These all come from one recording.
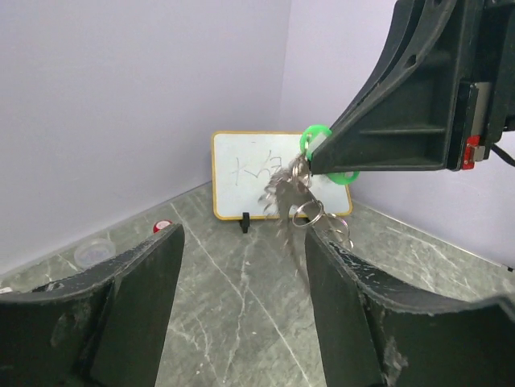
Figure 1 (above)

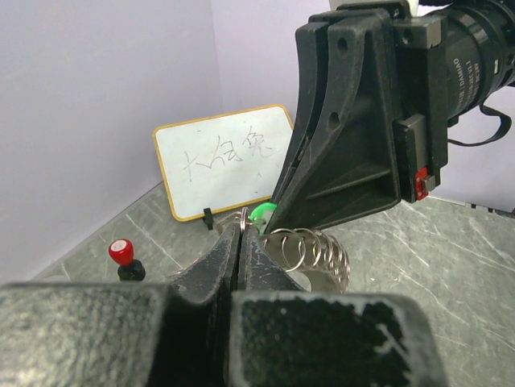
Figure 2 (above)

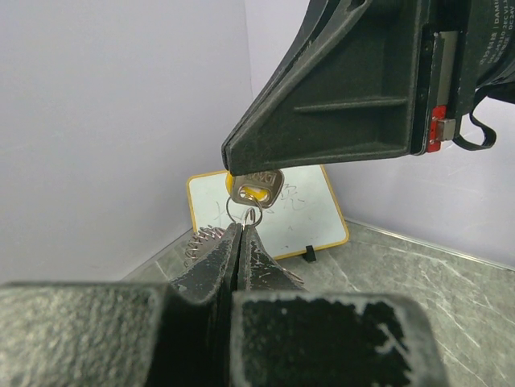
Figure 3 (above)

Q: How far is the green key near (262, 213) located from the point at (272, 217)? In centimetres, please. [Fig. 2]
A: 0.7
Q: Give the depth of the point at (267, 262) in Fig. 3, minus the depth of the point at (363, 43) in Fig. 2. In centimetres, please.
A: -3.7
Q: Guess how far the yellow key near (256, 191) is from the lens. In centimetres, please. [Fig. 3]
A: 14.3
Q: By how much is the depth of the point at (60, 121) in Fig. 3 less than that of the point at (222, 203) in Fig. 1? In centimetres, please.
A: 16.9
